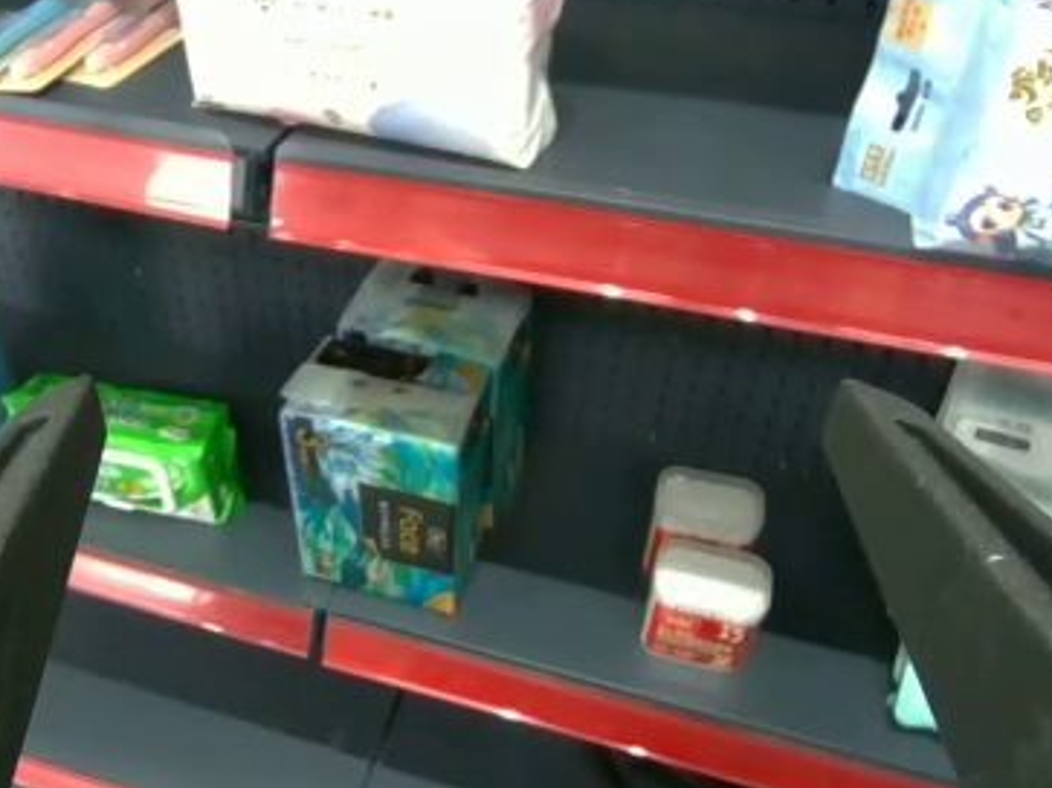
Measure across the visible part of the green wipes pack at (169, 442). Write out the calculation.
Physical span ≈ 9.4 cm
Edge pixels: (159, 511), (176, 397)
Span in pixels = √((176 - 159)² + (511 - 397)²) = 115 px
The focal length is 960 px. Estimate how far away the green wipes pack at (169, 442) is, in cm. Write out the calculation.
Distance = focal length × physical span / span in pixels = 960 × 9.4 / 115 = 78.5 cm
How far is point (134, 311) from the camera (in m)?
0.878
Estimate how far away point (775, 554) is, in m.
0.790
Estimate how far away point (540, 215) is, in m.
0.464
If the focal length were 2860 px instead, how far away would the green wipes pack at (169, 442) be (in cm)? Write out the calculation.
Distance = focal length × physical span / span in pixels = 2860 × 9.4 / 115 = 233.8 cm
